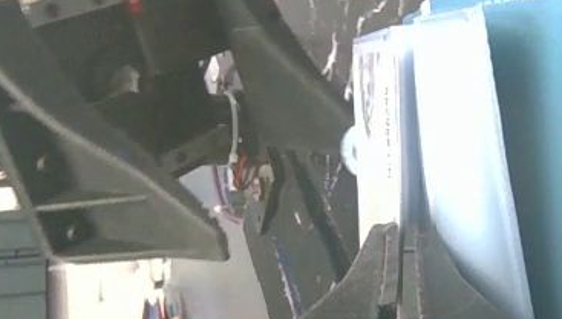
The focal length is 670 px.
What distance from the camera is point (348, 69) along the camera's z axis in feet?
1.258

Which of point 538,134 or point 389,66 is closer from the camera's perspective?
point 538,134

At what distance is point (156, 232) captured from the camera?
256mm

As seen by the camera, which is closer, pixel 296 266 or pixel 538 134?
pixel 538 134

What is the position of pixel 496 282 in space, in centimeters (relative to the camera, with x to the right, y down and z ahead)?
(3.8, 2.2, 11.3)

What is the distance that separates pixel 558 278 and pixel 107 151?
176mm

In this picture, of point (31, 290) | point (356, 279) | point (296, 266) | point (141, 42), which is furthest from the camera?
point (31, 290)

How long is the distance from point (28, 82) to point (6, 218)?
2.899 meters

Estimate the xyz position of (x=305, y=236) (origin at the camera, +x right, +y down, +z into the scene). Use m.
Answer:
(0.018, 0.053, 0.466)

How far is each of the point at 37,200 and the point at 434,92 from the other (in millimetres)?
187

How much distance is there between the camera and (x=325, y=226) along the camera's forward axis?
43.3 centimetres

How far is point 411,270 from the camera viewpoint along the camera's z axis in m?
0.109

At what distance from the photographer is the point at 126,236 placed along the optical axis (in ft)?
0.883

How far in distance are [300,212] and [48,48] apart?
0.761 ft

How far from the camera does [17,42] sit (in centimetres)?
25.8

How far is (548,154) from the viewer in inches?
4.48

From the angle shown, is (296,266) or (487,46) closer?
(487,46)

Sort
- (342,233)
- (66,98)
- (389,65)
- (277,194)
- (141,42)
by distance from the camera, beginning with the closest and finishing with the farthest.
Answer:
(389,65)
(66,98)
(141,42)
(342,233)
(277,194)

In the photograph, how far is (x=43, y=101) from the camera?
25.3cm

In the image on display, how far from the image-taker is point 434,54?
129 millimetres

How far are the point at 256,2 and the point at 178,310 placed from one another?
695mm

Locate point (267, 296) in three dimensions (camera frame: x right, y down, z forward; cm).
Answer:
(-0.9, 11.0, 54.9)

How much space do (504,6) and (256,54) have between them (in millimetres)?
197
